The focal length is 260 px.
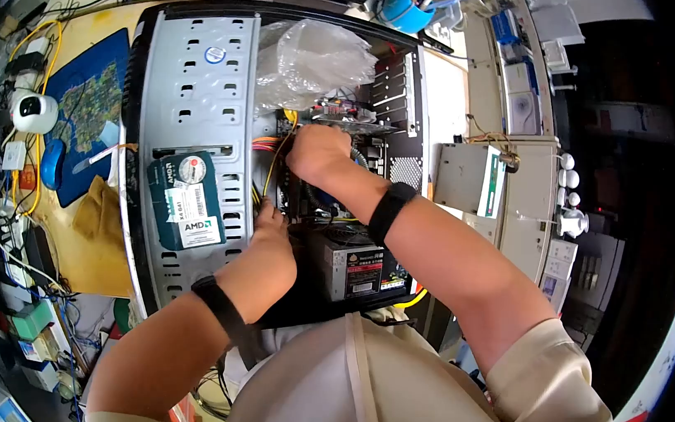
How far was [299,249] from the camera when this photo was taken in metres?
0.384

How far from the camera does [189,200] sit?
24.3 cm

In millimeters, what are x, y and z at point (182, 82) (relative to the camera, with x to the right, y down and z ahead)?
(-168, -144, 215)

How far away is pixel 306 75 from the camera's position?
0.280 meters

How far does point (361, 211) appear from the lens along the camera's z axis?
0.809ft

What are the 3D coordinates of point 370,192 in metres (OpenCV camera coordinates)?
(0.031, -0.017, 0.240)

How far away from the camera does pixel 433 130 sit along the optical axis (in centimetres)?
56.6

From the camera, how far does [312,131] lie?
0.305 metres

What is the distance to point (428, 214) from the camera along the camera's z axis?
229mm

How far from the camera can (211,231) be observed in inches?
10.11

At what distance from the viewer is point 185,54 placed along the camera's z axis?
0.684ft

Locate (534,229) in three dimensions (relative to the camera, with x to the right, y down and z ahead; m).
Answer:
(0.984, 0.090, 0.981)
